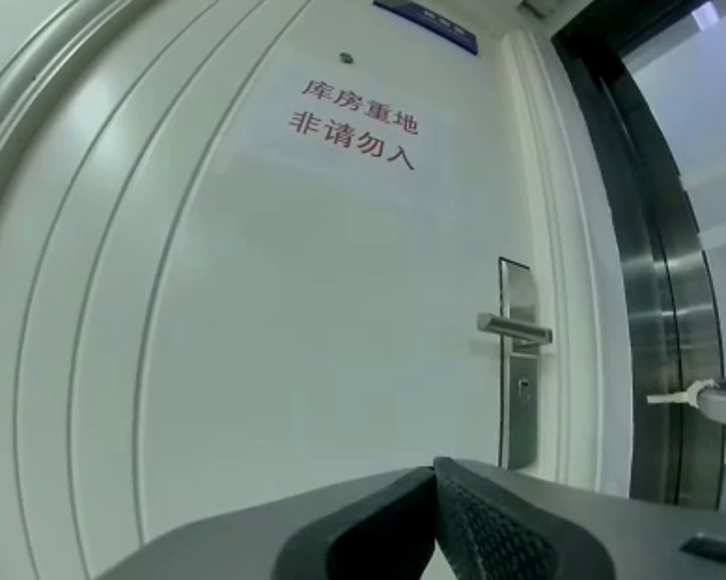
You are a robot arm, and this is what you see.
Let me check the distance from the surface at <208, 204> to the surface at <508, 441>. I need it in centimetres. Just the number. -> 48.4
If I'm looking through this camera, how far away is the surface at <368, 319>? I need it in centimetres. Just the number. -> 32.5
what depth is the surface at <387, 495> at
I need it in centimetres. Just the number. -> 7.5
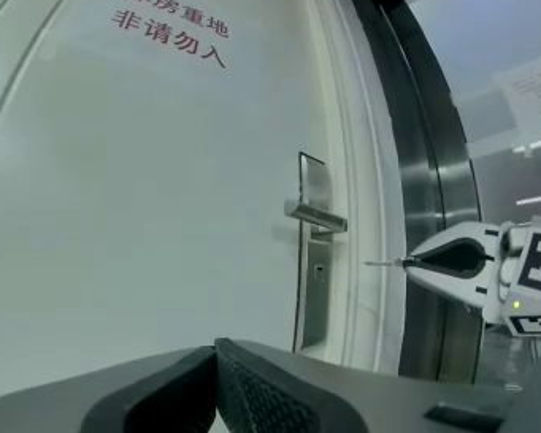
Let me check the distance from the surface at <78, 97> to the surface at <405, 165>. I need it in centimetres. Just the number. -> 77.0
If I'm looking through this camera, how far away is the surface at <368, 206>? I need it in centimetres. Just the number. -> 47.2
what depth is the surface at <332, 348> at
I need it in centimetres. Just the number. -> 39.2
